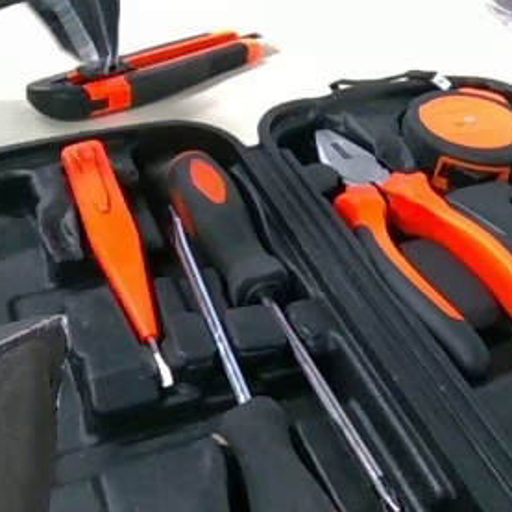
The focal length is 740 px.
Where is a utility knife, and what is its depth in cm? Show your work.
Location: (148, 71)
Opposite edges: (142, 50), (157, 99)
Apparent span = √((157 - 142)² + (99 - 50)²) = 51 px
True span ≈ 2.8 cm
Depth = focal length · true span / apparent span = 740 · 2.8 / 51 = 40.6 cm
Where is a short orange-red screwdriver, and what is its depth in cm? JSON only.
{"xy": [109, 239], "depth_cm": 26.8}
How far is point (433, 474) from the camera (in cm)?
20.5
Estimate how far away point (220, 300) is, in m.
0.261
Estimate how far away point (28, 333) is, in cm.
8.7
